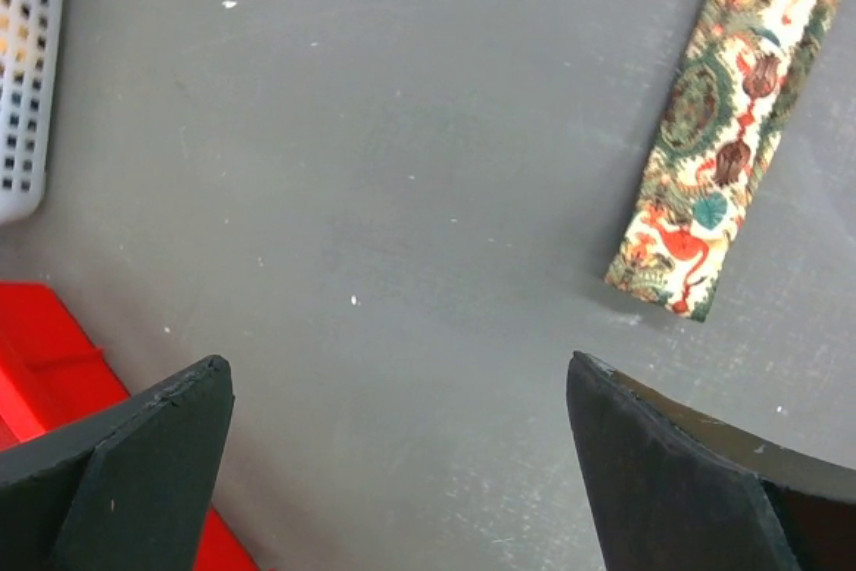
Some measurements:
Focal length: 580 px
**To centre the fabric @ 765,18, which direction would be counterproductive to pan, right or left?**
left

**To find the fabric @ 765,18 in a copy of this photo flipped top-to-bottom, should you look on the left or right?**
right

